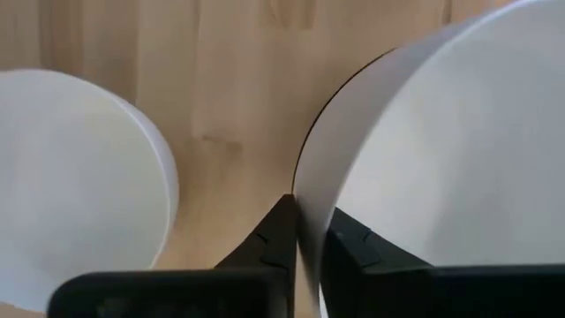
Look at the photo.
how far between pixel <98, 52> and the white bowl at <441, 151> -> They're about 24.9 cm apart.
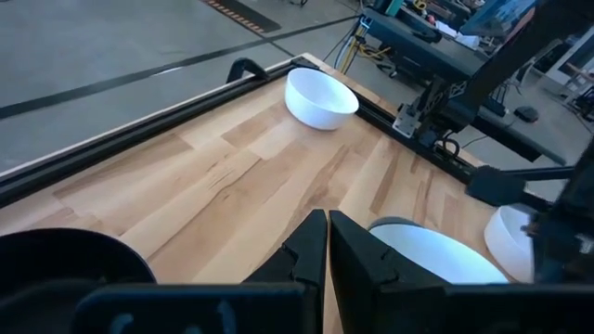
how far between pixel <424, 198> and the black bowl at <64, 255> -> They're about 55.0 cm apart.
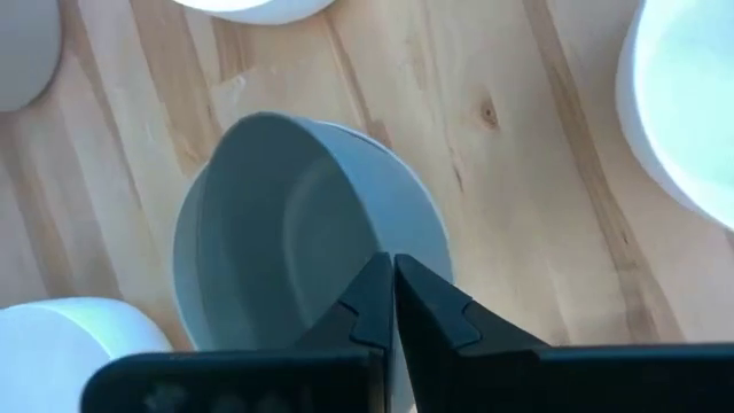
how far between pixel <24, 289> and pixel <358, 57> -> They're about 34.8 cm apart.
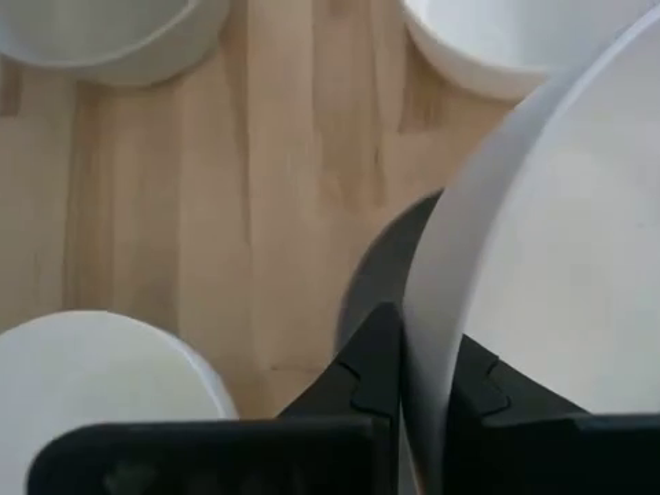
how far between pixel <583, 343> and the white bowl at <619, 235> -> They're about 3.3 cm apart.
